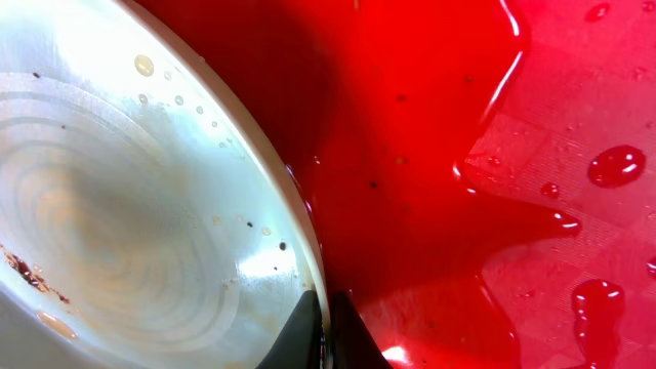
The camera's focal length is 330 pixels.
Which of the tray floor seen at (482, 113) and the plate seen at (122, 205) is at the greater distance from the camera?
The plate
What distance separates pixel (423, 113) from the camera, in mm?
67 mm
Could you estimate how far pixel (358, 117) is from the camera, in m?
0.071 m
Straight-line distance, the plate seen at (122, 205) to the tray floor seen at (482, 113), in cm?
10.0 cm
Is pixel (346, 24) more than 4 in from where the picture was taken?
No
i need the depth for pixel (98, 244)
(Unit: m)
0.112 m
